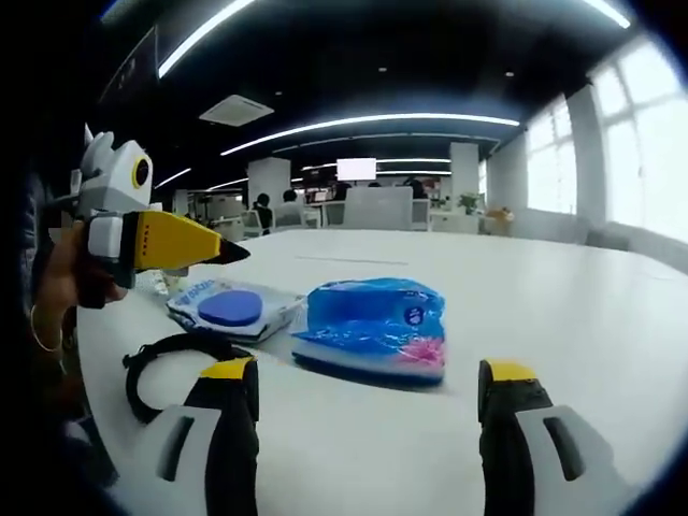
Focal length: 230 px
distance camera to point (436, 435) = 11.2 centimeters
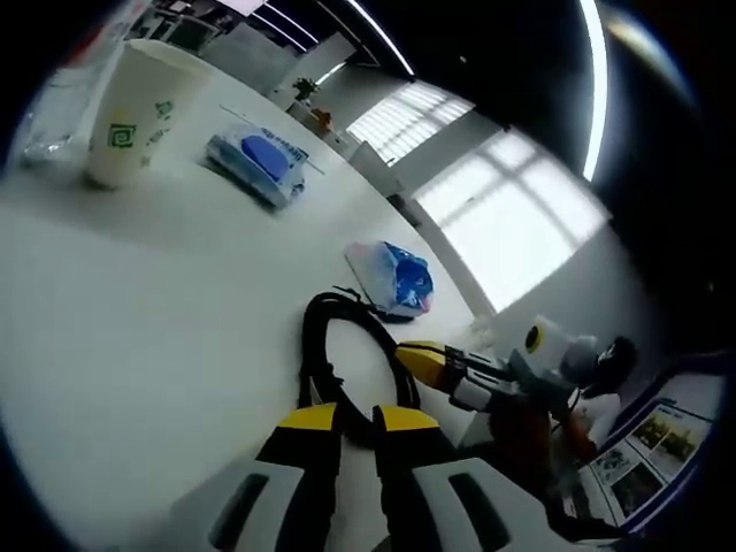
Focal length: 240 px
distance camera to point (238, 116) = 33.7 centimeters
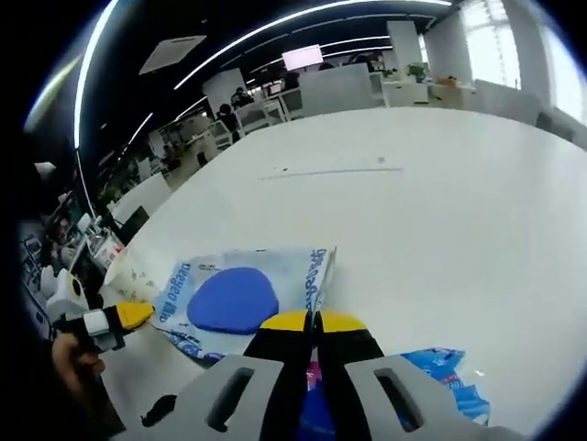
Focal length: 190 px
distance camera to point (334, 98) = 98.5 centimeters
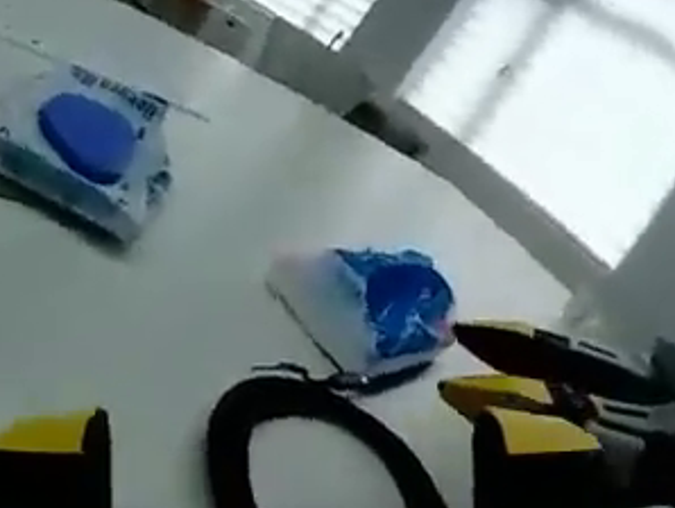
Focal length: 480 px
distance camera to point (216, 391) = 18.0 centimeters
